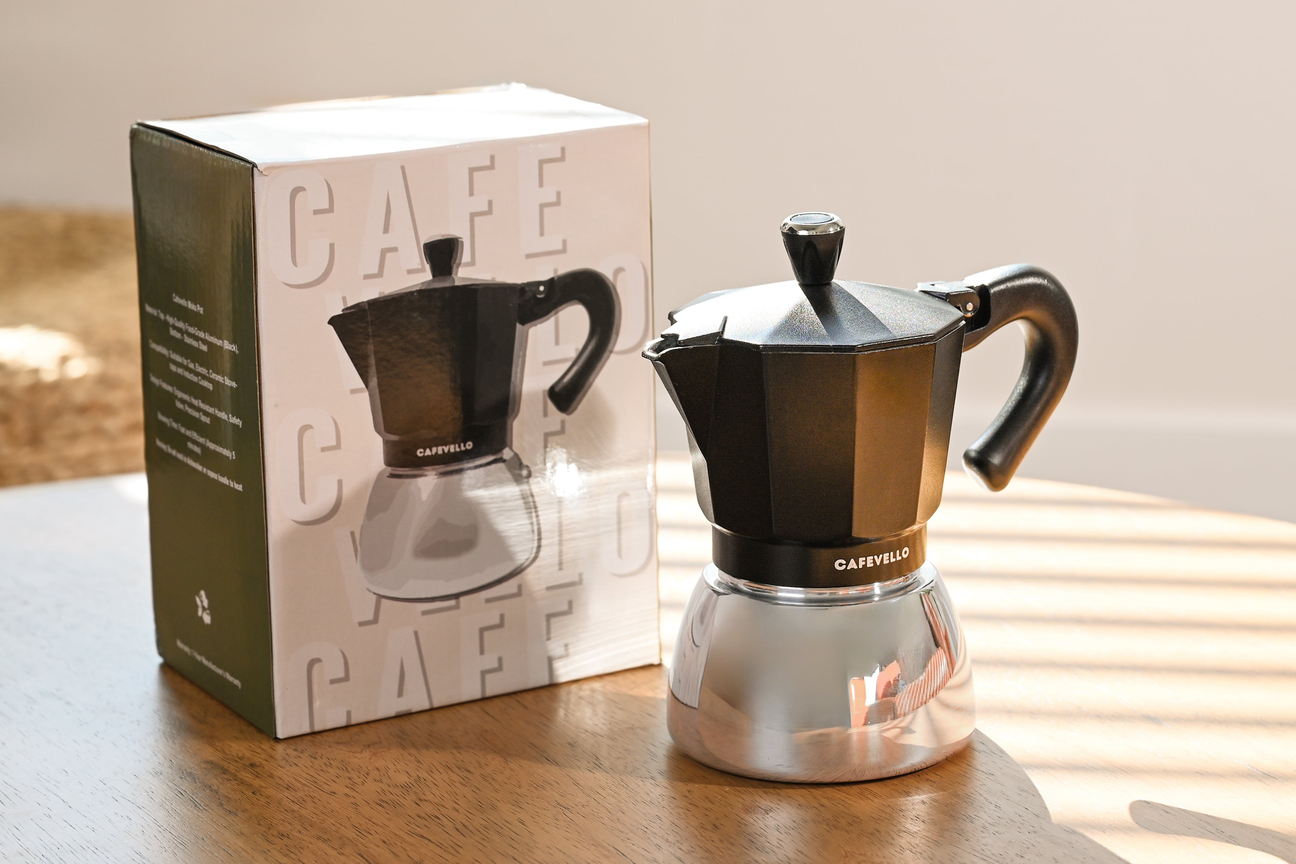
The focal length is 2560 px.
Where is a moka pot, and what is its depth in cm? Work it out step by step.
Pixel: (835, 508)
Edges: (790, 781), (840, 222)
Size in the image = √((840 − 790)² + (781 − 222)²) = 561 px
Real size ≈ 19.8 cm
Distance = focal length × real size ÷ size in the image = 2560 × 19.8 ÷ 561 = 90.4 cm
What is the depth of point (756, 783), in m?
0.920
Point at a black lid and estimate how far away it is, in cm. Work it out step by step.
Pixel: (813, 305)
Edges: (673, 314), (958, 311)
Size in the image = √((958 − 673)² + (314 − 311)²) = 285 px
Real size ≈ 9.9 cm
Distance = focal length × real size ÷ size in the image = 2560 × 9.9 ÷ 285 = 88.9 cm
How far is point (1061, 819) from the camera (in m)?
0.895
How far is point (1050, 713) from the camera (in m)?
0.984
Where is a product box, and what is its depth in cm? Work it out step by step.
Pixel: (399, 399)
Edges: (390, 713), (408, 99)
Size in the image = √((408 − 390)² + (713 − 99)²) = 614 px
Real size ≈ 22.9 cm
Distance = focal length × real size ÷ size in the image = 2560 × 22.9 ÷ 614 = 95.5 cm
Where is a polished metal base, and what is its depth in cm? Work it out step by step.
Pixel: (822, 679)
Edges: (670, 679), (970, 679)
Size in the image = 970 − 670 = 300 px
Real size ≈ 10.7 cm
Distance = focal length × real size ÷ size in the image = 2560 × 10.7 ÷ 300 = 91.3 cm
